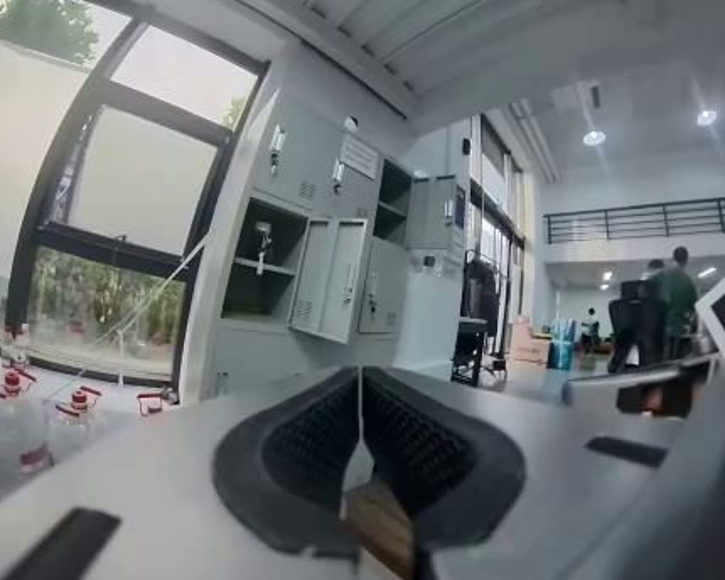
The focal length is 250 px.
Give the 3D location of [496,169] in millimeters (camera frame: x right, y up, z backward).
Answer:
(2513, 2139, -4022)

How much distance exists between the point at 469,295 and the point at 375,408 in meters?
2.834

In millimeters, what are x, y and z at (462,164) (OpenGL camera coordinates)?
(1193, 1430, -2610)

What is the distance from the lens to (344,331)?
821 millimetres

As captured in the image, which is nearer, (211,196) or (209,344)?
(209,344)

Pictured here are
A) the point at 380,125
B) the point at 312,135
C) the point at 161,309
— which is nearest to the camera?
the point at 312,135

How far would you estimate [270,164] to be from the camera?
2.633 ft

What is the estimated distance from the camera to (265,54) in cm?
121.4

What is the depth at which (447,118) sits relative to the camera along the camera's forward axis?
68.25 inches

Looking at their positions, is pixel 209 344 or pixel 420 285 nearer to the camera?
pixel 209 344

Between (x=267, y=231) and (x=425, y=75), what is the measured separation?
6.148 feet

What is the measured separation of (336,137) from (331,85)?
87.6 centimetres

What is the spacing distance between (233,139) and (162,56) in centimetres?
78.0

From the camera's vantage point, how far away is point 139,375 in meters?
1.113

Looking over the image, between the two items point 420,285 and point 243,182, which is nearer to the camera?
point 243,182

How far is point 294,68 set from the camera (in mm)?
1207

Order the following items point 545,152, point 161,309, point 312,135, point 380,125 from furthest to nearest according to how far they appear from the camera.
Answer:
1. point 545,152
2. point 380,125
3. point 161,309
4. point 312,135

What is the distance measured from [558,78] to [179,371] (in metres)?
2.878

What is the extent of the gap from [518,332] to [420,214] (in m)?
3.847

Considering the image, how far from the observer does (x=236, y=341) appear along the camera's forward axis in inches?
31.56

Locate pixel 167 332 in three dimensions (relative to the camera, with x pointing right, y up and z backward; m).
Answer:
(-1.132, -0.296, -1.293)

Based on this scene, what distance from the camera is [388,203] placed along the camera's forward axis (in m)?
1.498

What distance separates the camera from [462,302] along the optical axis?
268.3 cm
